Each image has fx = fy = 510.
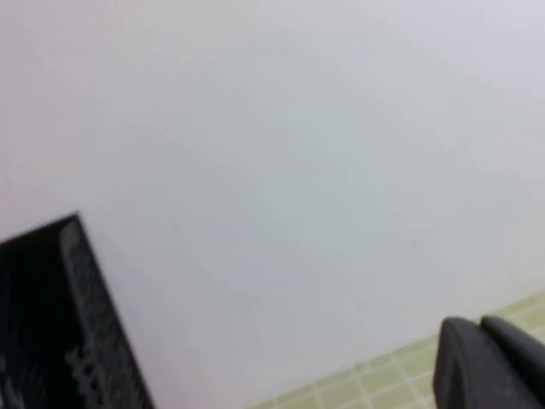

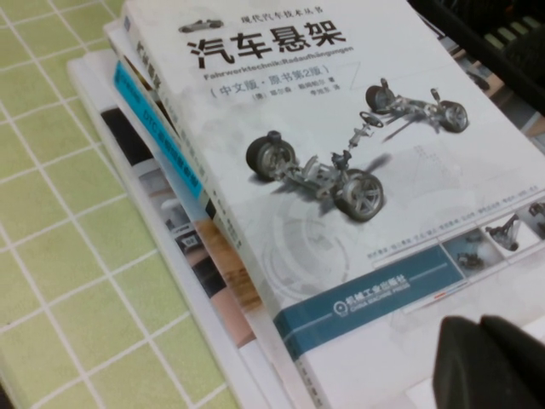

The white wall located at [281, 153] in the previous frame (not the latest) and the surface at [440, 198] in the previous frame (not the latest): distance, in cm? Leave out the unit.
17.1
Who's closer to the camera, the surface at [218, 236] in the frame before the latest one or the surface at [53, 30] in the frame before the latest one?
surface at [53, 30] in the frame before the latest one
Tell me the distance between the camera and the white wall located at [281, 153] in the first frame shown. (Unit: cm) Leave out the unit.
48.7
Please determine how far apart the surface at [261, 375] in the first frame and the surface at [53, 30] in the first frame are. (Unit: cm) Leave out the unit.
38.6
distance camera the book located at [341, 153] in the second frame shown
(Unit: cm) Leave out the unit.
27.3
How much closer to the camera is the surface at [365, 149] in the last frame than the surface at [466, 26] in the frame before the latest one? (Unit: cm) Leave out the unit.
20.0
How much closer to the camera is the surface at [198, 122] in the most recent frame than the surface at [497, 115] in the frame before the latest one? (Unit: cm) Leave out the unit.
24.0
